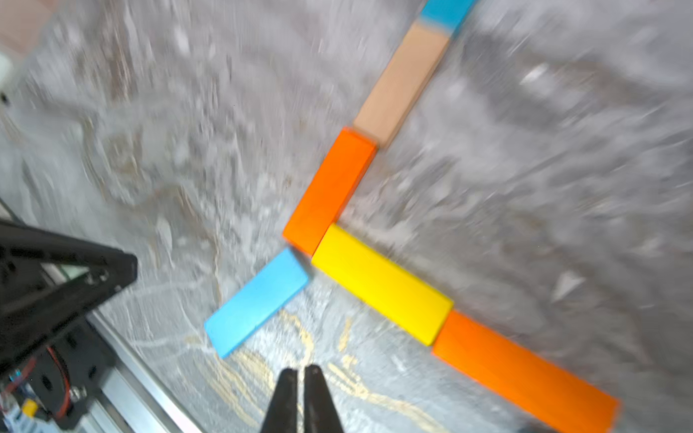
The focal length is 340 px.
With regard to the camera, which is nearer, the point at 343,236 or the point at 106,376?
the point at 343,236

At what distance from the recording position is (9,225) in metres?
0.112

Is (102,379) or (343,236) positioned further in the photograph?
(102,379)

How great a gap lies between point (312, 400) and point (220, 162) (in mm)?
237

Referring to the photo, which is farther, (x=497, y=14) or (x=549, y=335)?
(x=497, y=14)

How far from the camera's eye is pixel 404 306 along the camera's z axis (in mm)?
222

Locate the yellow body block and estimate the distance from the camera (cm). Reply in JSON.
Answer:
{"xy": [380, 293], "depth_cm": 22.5}

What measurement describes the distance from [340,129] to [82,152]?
0.872 feet

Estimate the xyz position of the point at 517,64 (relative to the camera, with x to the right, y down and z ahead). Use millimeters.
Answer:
(117, -100, 245)

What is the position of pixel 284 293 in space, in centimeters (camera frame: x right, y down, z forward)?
(-4.6, 5.1, 23.7)

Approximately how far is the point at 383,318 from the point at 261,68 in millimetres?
216

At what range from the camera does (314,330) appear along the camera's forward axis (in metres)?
0.245

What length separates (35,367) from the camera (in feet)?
0.873

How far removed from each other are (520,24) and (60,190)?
430 millimetres

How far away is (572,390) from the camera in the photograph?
0.204 meters

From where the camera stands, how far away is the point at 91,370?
0.863ft

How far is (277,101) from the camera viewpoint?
10.80 inches

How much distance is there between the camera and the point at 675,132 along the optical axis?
22.5 centimetres
